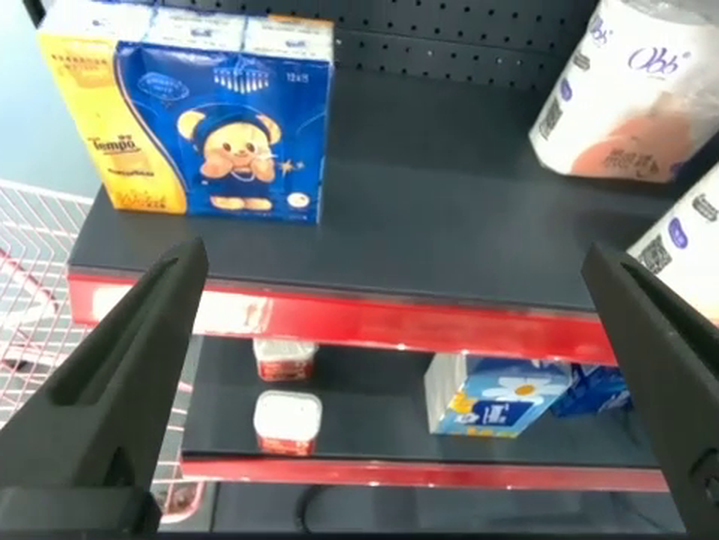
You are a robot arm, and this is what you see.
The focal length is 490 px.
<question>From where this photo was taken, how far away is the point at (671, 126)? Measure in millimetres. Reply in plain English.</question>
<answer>Close to 416 millimetres.</answer>
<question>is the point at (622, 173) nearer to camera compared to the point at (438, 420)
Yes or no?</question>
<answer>Yes.</answer>
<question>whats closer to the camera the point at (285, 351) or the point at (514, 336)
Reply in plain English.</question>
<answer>I'd say the point at (514, 336).</answer>
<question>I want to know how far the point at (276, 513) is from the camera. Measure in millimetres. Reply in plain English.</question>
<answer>Approximately 998 millimetres.</answer>
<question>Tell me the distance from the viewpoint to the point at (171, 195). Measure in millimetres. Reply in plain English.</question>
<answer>Around 369 millimetres.</answer>
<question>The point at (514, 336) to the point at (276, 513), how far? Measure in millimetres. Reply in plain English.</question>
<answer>It's about 810 millimetres.</answer>
